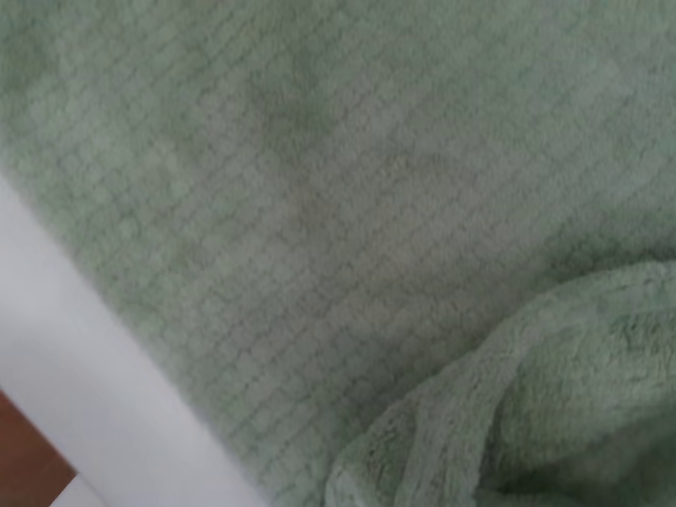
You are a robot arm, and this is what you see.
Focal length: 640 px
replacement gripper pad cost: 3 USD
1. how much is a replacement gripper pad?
A replacement gripper pad costs 3 USD.
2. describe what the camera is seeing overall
A soft green textured fabric fills most of the view, with a folded or bunched part at the lower right. A smooth pale surface runs along the lower left, with a bit of reddish brown showing in the corner. The image is somewhat blurry.
3. What depth does the camera see the flat ribbed cloth seen at (318, 211) at? [millimetres] Roughly is fine. Digits only.
249
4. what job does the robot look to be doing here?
It may be handling or folding the green cloth, but a single frame doesn't make the task certain.
5. Tell me if pixel (266, 165) is nearer to the camera than 100 millimeters.
No
